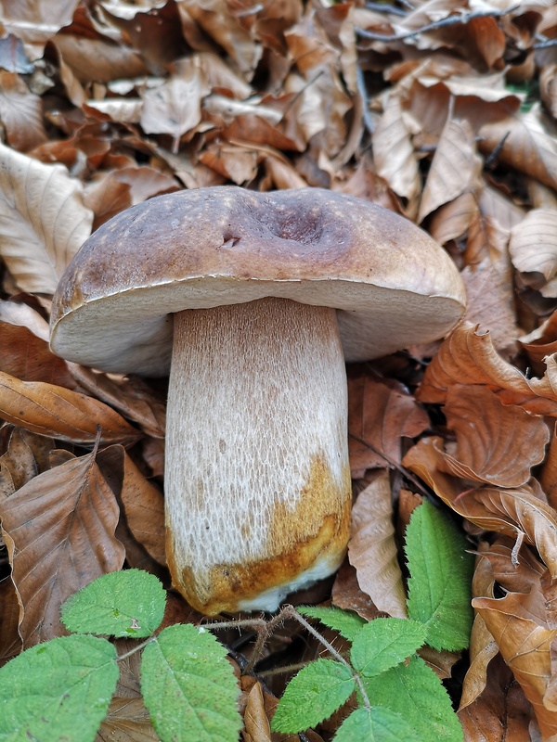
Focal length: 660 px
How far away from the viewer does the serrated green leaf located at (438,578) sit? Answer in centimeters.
22.4 cm

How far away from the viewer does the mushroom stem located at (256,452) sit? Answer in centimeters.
23.0 cm

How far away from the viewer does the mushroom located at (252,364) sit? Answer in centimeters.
23.9 cm

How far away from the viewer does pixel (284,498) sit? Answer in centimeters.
22.9 cm

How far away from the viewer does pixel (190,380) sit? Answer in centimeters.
24.3 cm

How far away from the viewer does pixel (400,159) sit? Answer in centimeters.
34.9 cm

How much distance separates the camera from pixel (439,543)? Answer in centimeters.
23.3 cm

